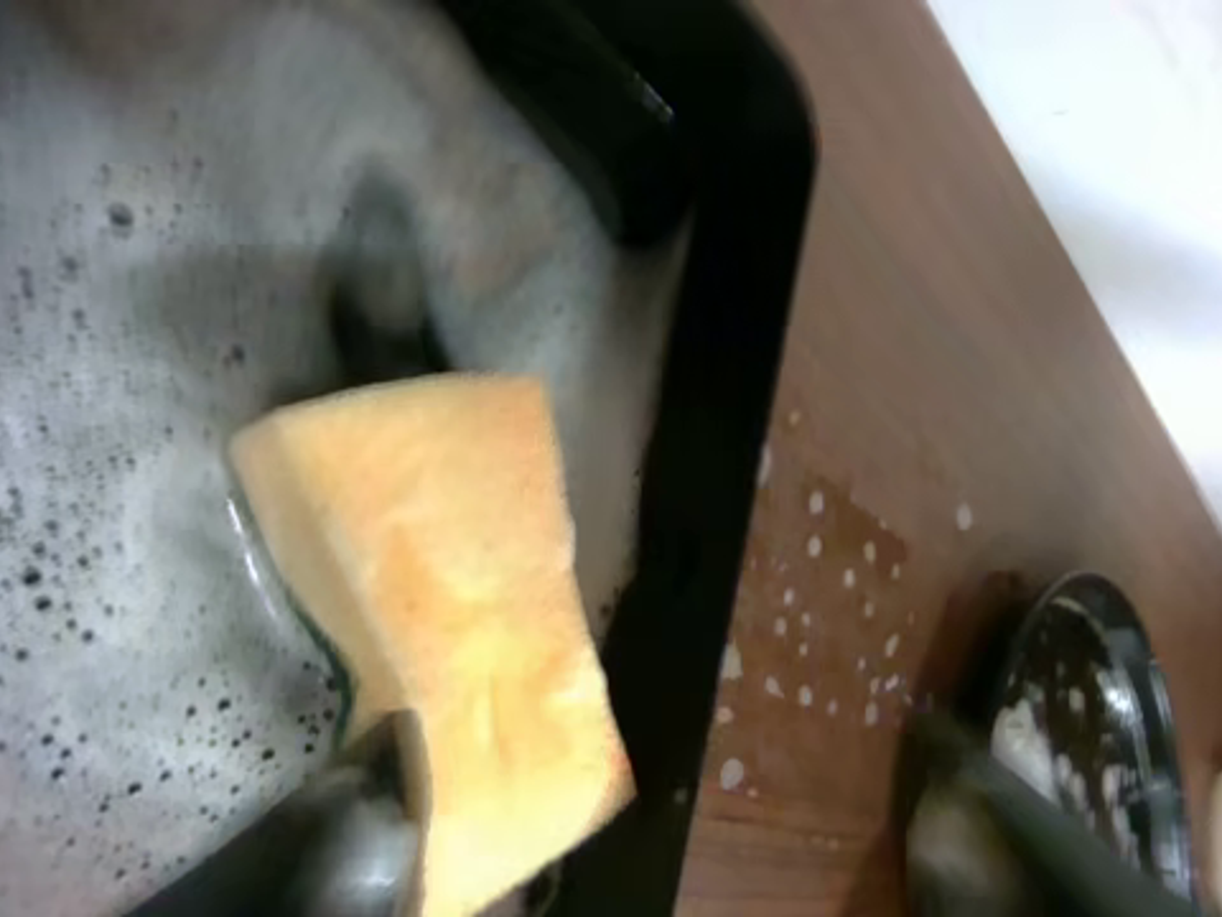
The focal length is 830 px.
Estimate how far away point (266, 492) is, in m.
0.144
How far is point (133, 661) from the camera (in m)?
0.137
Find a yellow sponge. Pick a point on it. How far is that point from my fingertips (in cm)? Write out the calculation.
Where the fingertips would meet: pixel (655, 754), depth ≈ 9.5 cm
Yellow sponge: pixel (444, 610), depth ≈ 14.4 cm
Forward = object depth - fingertip depth = 14.4 - 9.5 = 4.9 cm
Right of the fingertips ≈ -3.7 cm
Down from the fingertips ≈ -0.8 cm
Distance = √(forward² + right² + down²) = √(4.9² + (-3.7)² + (-0.8)²) = 6.2 cm
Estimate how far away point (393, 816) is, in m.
0.083
